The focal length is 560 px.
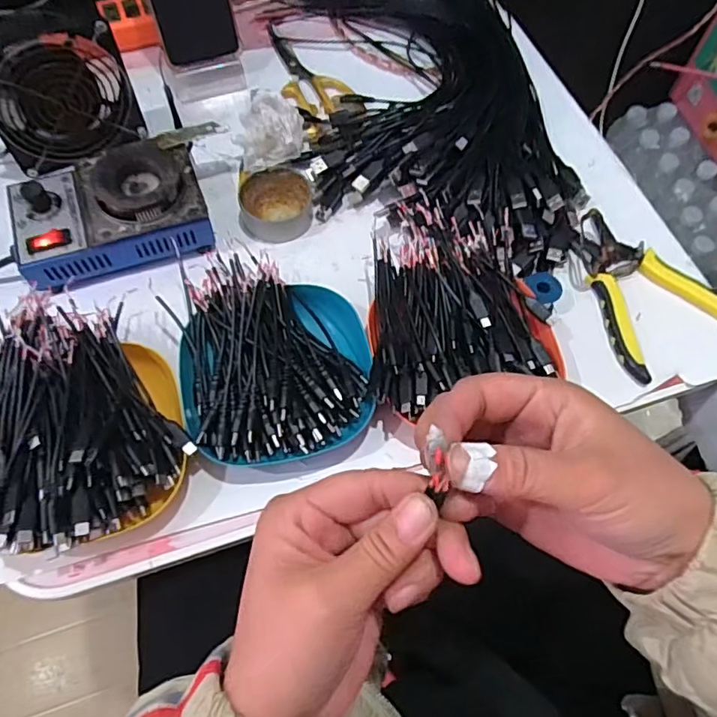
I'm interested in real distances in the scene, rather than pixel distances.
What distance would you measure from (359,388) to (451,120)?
0.280m

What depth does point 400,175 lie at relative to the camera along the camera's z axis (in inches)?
19.57

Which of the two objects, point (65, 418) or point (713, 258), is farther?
point (713, 258)

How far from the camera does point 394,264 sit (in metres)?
0.446

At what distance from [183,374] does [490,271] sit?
9.70 inches

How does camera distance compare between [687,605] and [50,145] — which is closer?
[687,605]

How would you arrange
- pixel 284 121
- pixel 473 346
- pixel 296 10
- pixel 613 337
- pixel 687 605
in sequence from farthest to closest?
pixel 296 10 > pixel 284 121 > pixel 613 337 > pixel 473 346 > pixel 687 605

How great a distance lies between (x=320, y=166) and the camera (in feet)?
1.702

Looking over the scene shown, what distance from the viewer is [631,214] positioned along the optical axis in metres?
0.520

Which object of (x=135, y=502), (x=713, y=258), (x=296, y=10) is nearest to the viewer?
(x=135, y=502)

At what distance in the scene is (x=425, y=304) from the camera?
422mm

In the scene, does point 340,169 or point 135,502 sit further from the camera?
point 340,169

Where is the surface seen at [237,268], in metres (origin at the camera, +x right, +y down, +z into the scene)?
(-0.091, -0.067, 0.422)

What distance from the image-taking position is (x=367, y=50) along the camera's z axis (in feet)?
2.002

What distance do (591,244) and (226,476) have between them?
0.364 metres

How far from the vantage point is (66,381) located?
14.84 inches

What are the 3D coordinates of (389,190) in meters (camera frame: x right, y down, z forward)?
(0.028, -0.153, 0.515)

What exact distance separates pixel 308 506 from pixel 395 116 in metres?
0.422

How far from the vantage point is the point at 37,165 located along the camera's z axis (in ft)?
1.706

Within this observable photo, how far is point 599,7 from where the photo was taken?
30.39 inches

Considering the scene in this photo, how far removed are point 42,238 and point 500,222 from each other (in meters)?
0.365

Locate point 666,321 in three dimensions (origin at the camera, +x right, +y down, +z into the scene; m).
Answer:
(0.257, -0.031, 0.470)

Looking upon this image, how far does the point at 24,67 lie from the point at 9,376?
10.52 inches
